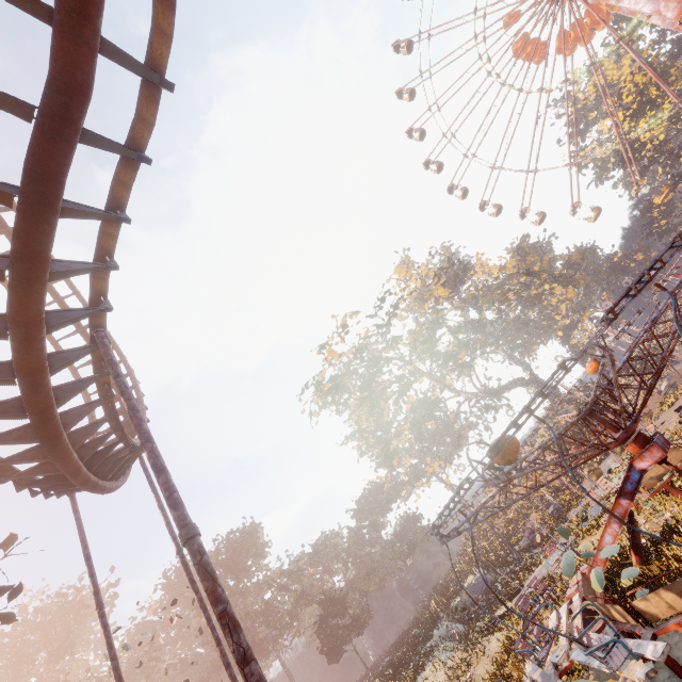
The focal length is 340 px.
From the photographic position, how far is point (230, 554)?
56.8 m

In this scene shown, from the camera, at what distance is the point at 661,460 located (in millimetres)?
7574

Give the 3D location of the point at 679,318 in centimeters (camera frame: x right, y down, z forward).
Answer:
(585, -40, 590)

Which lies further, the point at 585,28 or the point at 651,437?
the point at 585,28

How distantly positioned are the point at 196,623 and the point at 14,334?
261 ft

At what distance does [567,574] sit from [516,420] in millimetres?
3908

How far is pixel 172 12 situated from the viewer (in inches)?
166

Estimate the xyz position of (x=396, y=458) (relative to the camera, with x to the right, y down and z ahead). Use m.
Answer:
(9.35, 19.68, 57.00)

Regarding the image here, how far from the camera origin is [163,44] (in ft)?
14.2

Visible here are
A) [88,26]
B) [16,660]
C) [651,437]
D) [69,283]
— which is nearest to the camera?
[88,26]

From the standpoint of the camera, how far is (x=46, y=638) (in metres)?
44.3

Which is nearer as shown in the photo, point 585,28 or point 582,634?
point 582,634

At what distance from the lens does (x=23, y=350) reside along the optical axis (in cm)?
441

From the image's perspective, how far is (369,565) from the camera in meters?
58.9

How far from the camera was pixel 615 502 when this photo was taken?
8.33m

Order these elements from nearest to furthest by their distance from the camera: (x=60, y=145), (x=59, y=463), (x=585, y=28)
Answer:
(x=60, y=145) < (x=59, y=463) < (x=585, y=28)

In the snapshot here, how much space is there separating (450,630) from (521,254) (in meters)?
58.1

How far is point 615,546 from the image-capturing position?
21.5 ft

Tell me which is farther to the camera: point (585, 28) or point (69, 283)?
point (585, 28)

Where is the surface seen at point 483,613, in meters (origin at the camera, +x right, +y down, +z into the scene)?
(8.64, 16.53, 20.70)

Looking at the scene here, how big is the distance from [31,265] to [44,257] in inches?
6.2

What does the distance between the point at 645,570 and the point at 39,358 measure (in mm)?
12914

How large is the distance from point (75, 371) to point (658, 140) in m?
61.6
